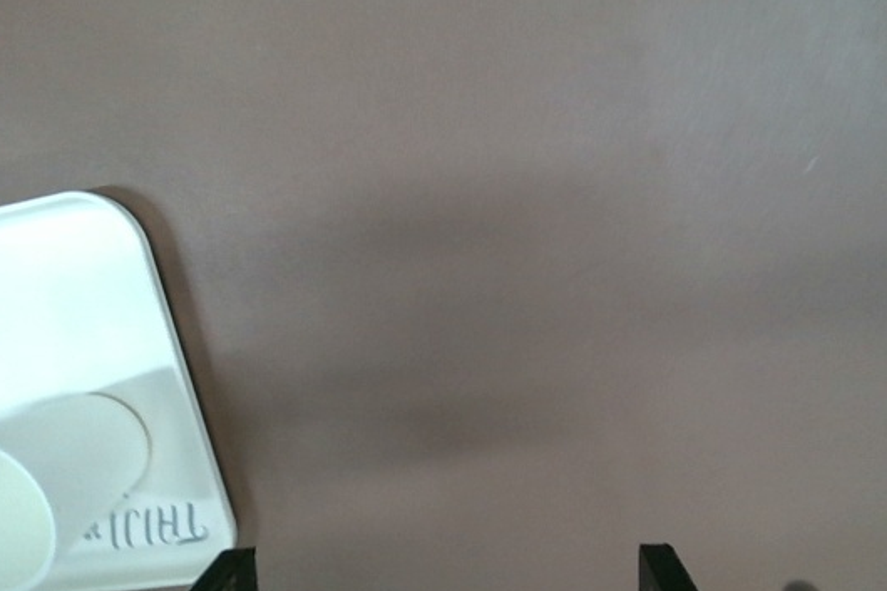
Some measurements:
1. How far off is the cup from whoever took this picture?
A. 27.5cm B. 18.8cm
A
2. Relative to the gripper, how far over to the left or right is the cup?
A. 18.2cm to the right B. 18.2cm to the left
B
